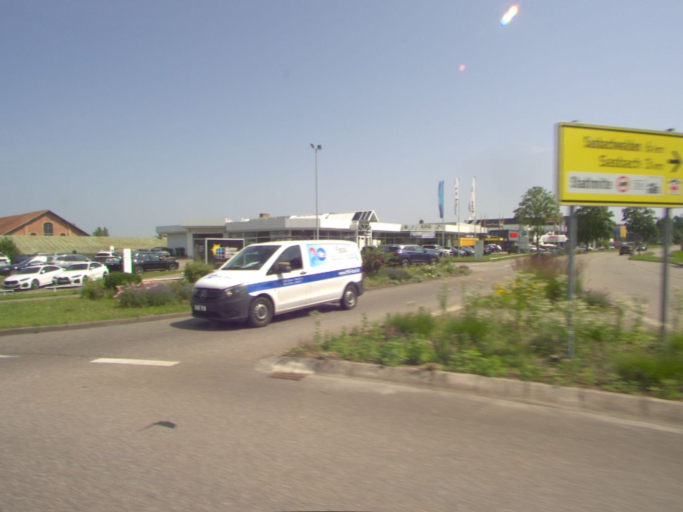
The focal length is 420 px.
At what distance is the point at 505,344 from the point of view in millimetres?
6749

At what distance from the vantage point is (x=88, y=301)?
545 inches

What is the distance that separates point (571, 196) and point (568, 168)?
0.35 metres

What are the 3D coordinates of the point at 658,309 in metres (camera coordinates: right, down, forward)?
(8.11, 1.33, 11.09)

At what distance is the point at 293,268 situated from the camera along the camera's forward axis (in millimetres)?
10258

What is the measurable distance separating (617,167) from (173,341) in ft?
24.4

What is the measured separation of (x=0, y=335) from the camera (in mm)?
8599

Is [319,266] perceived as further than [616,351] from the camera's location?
Yes

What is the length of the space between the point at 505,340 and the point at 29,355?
7905 millimetres

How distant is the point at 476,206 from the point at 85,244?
67431 mm

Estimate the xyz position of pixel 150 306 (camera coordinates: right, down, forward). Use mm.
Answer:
(-5567, 1410, 11956)

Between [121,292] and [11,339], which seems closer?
[11,339]

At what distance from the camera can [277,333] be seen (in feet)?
27.5

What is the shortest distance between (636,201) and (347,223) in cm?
4784

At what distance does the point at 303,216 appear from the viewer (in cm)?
6082

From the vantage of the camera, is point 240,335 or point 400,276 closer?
point 240,335

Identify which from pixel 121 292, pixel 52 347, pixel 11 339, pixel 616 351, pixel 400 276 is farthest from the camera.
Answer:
pixel 400 276

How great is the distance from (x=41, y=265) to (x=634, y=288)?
33.4m

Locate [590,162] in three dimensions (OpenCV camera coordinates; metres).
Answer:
(3.17, -1.15, 5.52)

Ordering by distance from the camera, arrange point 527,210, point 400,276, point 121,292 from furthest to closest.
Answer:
1. point 527,210
2. point 400,276
3. point 121,292

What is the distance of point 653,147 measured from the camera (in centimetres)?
594

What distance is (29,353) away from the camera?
683 cm

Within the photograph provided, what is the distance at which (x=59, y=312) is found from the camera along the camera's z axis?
37.1 ft
